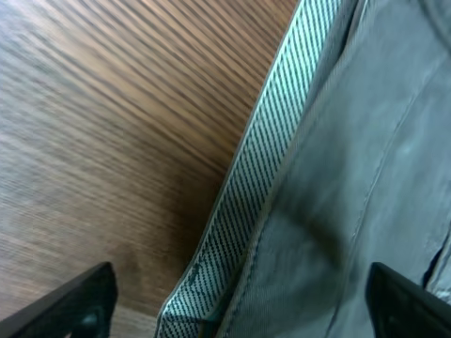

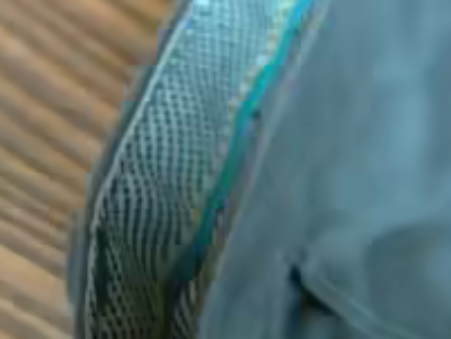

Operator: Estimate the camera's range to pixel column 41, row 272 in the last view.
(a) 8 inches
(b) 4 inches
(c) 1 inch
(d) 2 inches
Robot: a
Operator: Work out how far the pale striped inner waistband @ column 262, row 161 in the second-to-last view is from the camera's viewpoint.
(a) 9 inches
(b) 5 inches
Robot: b
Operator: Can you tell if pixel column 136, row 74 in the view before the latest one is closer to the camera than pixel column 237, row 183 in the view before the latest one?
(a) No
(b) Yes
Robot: b
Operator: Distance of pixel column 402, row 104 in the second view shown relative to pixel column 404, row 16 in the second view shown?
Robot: 1 inch
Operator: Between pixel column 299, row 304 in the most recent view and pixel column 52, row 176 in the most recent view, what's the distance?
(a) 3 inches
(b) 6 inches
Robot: a
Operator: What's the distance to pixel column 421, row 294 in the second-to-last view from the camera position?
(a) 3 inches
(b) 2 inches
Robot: a
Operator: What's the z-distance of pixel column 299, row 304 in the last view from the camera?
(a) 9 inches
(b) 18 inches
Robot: a
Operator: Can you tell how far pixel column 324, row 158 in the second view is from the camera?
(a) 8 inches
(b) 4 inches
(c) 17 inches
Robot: a
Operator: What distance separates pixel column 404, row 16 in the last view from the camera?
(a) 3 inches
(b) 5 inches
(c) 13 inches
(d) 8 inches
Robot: d
